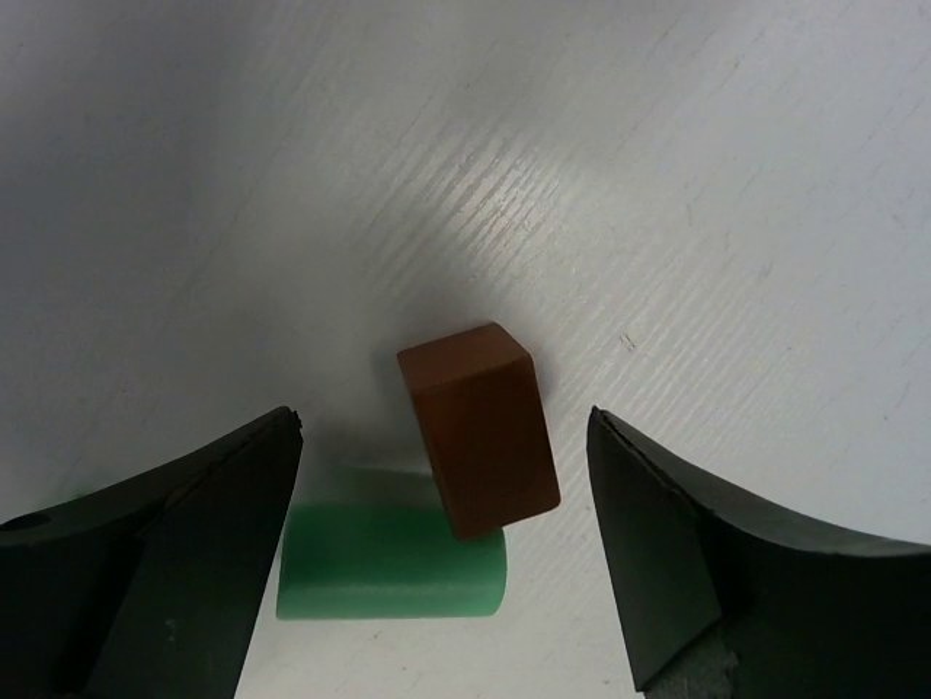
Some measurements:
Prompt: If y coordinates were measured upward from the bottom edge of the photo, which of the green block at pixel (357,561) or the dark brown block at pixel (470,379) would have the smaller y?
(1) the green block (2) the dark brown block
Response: (1) the green block

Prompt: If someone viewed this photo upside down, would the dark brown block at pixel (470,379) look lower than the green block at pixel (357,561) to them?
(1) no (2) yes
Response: (2) yes

